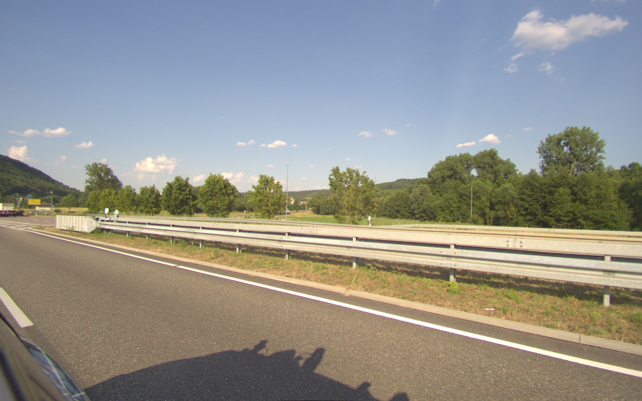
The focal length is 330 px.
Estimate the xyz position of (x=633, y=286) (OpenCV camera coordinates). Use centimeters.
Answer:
(386, 103, 406)

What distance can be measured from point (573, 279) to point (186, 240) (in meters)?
9.98

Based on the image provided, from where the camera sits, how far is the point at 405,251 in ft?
21.7

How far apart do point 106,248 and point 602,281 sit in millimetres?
14389

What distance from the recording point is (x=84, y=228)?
55.4 feet

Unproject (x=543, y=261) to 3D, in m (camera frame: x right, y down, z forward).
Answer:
(3.49, 0.92, 5.12)

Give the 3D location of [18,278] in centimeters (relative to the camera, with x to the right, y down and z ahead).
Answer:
(-705, 183, 789)

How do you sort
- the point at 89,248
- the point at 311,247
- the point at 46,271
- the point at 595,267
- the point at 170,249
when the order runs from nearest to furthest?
1. the point at 595,267
2. the point at 311,247
3. the point at 46,271
4. the point at 170,249
5. the point at 89,248

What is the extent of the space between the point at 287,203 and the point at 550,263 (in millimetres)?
46362

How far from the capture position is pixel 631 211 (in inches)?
3014

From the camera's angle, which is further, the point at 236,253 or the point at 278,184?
the point at 278,184

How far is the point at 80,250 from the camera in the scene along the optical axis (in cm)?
1303

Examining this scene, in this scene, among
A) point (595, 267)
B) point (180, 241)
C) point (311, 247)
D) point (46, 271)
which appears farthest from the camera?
point (180, 241)

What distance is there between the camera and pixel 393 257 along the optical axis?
19.7ft

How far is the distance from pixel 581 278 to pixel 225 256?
8714 mm

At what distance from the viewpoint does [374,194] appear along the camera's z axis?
1549 inches

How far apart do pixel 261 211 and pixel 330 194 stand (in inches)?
632

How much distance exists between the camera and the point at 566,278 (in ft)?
14.7

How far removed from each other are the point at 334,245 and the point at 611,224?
95163 millimetres

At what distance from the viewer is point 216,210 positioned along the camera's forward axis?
5899cm

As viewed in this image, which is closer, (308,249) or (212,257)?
(308,249)

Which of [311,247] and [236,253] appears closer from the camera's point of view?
[311,247]

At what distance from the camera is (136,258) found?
1059cm
